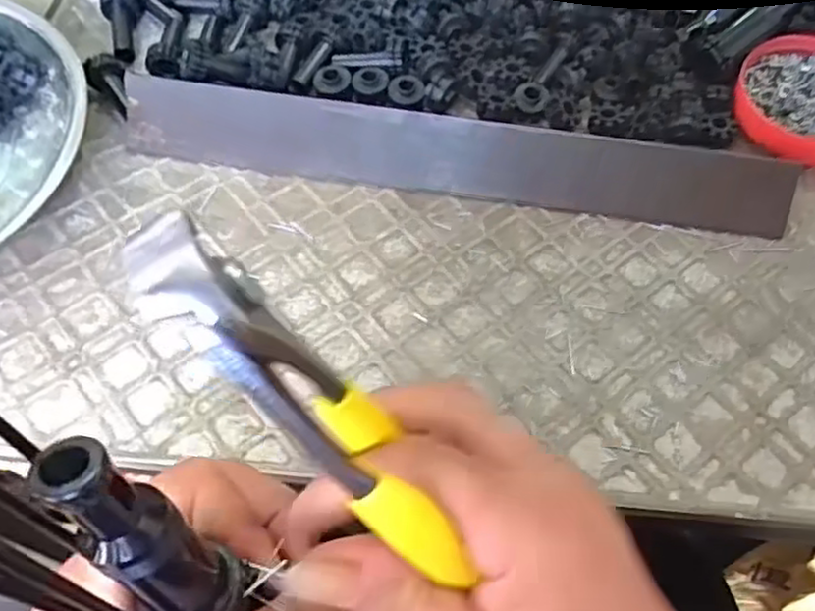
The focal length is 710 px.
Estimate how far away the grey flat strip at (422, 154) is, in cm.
34.2
